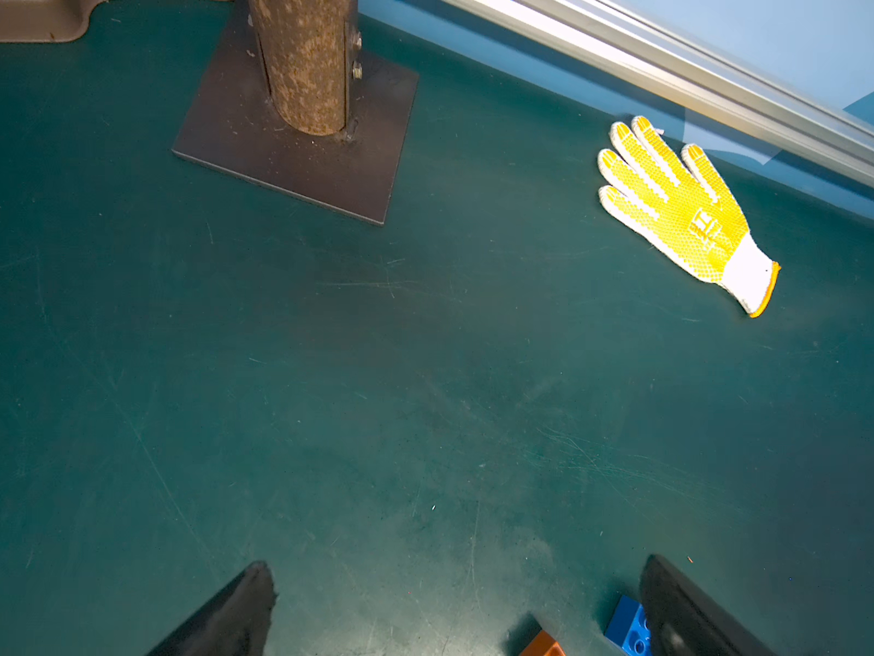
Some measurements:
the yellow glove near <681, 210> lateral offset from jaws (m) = right by 0.23
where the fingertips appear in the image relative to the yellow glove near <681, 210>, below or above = below
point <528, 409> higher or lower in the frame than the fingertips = higher
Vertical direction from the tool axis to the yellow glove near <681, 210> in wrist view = up
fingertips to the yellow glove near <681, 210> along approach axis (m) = 0.32
